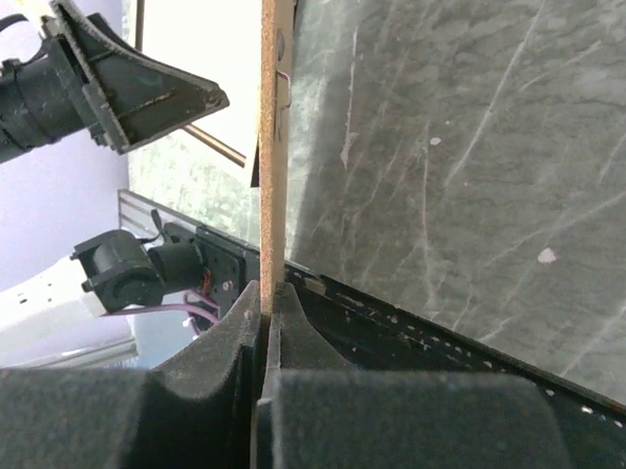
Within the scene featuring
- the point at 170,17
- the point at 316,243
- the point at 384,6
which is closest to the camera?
the point at 384,6

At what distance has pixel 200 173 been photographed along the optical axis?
1.923 feet

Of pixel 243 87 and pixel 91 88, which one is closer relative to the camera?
pixel 91 88

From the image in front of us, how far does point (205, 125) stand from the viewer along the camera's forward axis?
22.02 inches

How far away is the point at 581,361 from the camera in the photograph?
273mm

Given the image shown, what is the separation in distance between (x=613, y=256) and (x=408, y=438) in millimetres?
272

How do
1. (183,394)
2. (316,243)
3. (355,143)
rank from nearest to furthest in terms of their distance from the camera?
1. (183,394)
2. (355,143)
3. (316,243)

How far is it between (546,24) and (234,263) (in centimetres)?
38.3

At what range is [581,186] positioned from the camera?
0.26 meters

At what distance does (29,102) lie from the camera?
12.09 inches

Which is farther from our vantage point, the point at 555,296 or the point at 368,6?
the point at 368,6

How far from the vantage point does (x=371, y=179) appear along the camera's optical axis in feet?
1.22

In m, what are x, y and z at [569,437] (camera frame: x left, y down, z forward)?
(-0.155, 0.123, 0.285)

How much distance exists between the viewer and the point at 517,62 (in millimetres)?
279

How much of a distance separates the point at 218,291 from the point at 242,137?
195mm

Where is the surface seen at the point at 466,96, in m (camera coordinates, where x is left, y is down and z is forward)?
(-0.100, -0.091, 0.305)

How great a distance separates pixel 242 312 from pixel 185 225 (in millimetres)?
546

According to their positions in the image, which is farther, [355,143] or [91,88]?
[355,143]

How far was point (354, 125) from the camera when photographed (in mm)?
379

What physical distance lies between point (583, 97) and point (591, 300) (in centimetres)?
11.3

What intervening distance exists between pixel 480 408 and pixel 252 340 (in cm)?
6.5

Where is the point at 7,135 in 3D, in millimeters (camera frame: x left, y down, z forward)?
(220, -71, 316)

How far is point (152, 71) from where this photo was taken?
0.31 m
